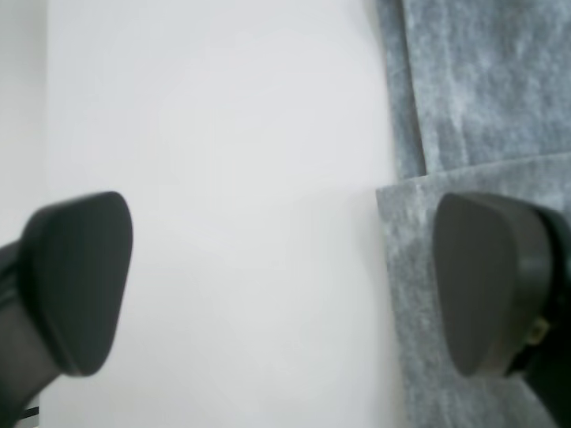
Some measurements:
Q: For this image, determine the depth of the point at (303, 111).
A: 25.6 cm
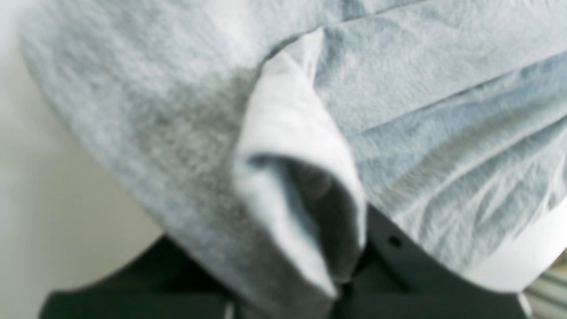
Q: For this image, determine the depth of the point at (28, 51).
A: 8.7 cm
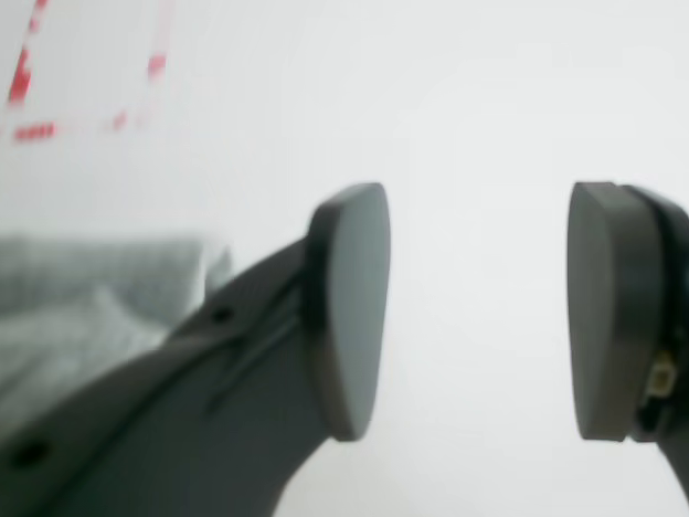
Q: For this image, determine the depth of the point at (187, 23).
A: 36.2 cm
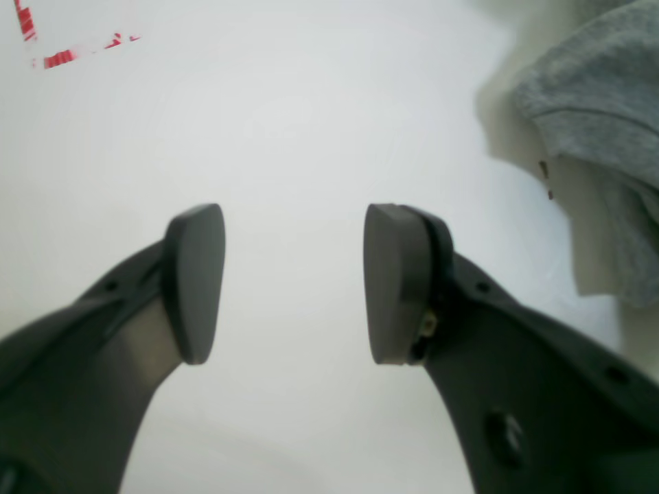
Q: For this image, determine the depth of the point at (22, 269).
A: 25.0 cm
